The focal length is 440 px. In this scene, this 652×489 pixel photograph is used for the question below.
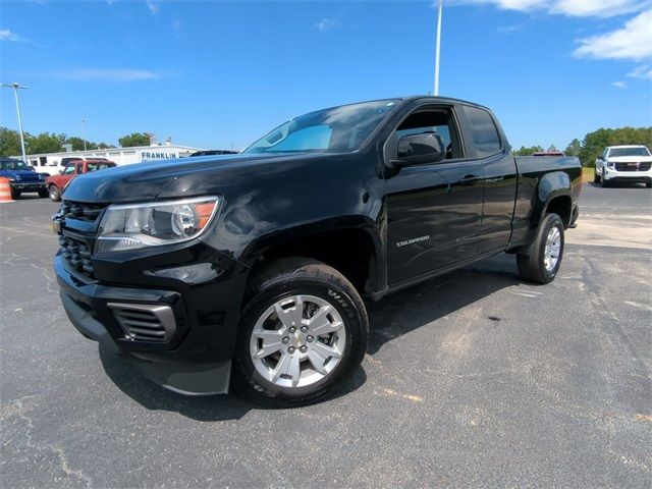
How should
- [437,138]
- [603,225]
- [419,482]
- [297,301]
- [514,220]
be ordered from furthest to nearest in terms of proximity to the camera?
[603,225], [514,220], [437,138], [297,301], [419,482]

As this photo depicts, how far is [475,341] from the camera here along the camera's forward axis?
11.4 feet

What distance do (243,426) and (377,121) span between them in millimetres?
2210

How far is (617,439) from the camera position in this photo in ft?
7.46

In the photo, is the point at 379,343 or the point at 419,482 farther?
the point at 379,343

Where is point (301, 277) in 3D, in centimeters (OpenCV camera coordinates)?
(-14, 18, 243)

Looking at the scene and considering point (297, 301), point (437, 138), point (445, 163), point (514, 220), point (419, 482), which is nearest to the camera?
point (419, 482)

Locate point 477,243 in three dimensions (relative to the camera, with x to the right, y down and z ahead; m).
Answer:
(1.35, 0.00, 3.89)

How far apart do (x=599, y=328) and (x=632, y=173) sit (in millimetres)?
19554

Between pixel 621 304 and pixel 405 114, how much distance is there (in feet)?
9.96

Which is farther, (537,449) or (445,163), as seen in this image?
(445,163)

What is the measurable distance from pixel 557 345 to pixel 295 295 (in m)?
2.24

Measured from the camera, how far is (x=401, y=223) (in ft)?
10.0

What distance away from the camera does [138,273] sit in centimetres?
212

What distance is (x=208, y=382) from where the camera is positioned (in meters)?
2.29

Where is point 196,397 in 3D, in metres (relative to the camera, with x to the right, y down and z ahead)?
(-0.81, 0.95, 2.71)

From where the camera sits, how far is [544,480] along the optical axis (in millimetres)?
2000

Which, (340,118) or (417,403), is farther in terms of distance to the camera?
(340,118)

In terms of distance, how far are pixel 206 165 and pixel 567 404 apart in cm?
254

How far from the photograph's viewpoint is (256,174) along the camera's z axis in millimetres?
2344

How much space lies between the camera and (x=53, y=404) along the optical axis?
2.66 m

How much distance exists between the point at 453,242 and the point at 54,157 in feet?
188

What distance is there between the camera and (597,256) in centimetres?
657
